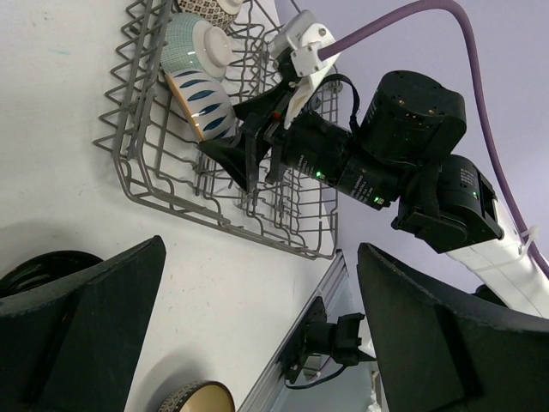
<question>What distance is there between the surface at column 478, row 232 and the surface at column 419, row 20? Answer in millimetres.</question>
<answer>532 millimeters</answer>
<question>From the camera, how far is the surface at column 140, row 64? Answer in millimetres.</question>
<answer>406 millimeters</answer>
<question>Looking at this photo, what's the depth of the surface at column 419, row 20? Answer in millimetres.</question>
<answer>644 millimeters</answer>
